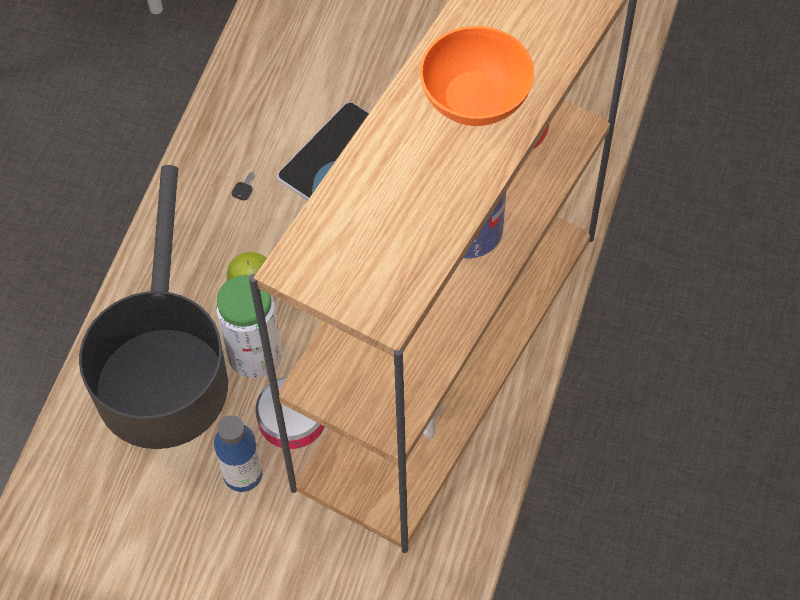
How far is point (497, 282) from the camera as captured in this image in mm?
1736

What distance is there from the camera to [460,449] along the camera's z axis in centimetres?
191.2

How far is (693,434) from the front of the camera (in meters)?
2.92

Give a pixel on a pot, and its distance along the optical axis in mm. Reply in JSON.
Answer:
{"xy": [156, 354], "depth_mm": 1993}

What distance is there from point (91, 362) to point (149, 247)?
204 millimetres

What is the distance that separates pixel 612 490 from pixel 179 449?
1150 millimetres

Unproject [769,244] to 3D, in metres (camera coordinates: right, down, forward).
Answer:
(0.723, -0.109, 3.111)

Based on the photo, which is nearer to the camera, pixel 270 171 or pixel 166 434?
pixel 166 434

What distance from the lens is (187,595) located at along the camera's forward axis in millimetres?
1846

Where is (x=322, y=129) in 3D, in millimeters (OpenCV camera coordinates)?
(-105, -230, 2149)

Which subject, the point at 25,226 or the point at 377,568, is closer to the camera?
the point at 377,568

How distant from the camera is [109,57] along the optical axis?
11.002ft

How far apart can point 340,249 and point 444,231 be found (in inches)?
3.86

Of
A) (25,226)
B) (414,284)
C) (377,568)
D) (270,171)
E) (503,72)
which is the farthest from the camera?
(25,226)

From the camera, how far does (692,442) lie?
291.1 centimetres

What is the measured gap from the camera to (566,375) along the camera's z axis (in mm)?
2980

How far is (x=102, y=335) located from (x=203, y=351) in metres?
0.13

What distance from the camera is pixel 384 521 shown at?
1.87 m

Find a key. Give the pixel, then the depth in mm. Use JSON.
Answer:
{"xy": [243, 188], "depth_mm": 2112}
